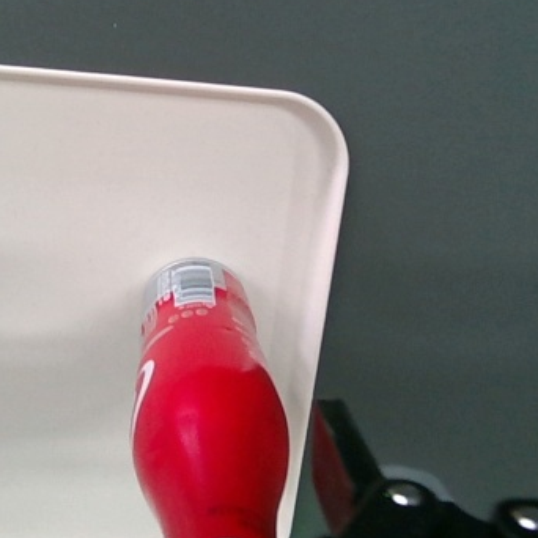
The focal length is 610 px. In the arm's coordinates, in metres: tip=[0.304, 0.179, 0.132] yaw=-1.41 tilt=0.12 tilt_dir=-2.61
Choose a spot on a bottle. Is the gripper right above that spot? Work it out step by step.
Bottle: at (211, 441)
Spot straight below the gripper: (149, 248)
Gap right in the image ≈ 0.017 m
Gap up in the image ≈ -0.008 m
Image right, in the arm's axes = (cos(yaw), sin(yaw)) = (cos(-1.41), sin(-1.41)) = (0.160, -0.987)
Image up, in the arm's axes = (-sin(yaw), cos(yaw)) = (0.987, 0.160)
Move = gap right × image right + gap up × image up = 0.017 × (0.160, -0.987) + (-0.008) × (0.987, 0.160) = (-0.005, -0.018) m
New position = tip + move = (0.304, 0.179) + (-0.005, -0.018) = (0.299, 0.161) m
Distance to move = √((-0.005)² + (-0.018)²) = 0.019 m
Lined up (within 0.02 m)? 0.019 < 0.02, so yes
